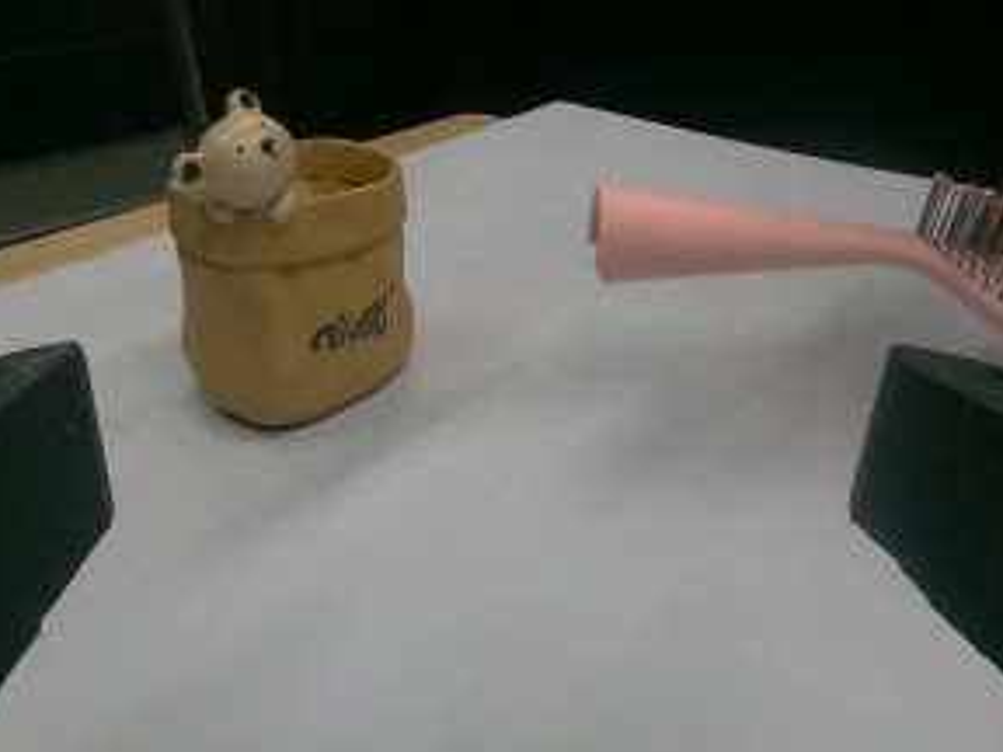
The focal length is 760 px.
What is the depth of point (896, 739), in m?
0.167
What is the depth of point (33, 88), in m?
1.494
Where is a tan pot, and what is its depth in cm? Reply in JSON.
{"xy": [297, 325], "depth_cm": 24.0}
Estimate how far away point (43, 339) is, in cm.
31.6
